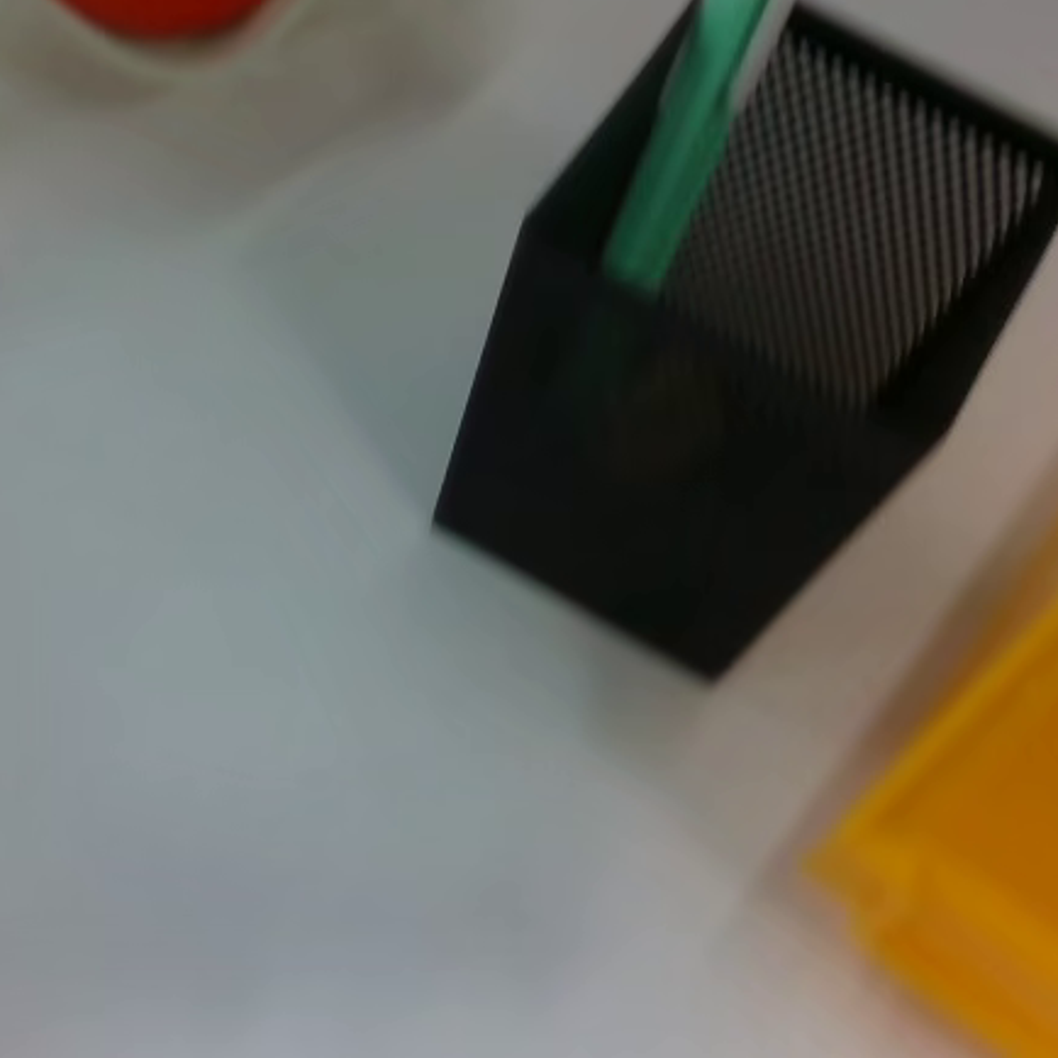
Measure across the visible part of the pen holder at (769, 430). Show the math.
Real span ≈ 12.4 cm
Opposite edges: (573, 602), (897, 52)
Span in pixels = √((897 - 573)² + (602 - 52)²) = 638 px
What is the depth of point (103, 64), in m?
0.368
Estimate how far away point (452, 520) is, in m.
0.318
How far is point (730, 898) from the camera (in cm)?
29.7
